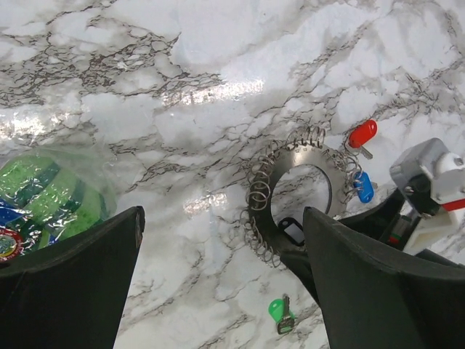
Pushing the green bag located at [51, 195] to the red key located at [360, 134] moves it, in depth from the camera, farther
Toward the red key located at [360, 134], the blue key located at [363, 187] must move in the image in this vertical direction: up.
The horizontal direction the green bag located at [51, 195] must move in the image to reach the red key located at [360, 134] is right.
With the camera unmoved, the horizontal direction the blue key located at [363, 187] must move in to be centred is left.
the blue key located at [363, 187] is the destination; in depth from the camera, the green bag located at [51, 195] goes farther
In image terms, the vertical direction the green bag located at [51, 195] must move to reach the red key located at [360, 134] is up.
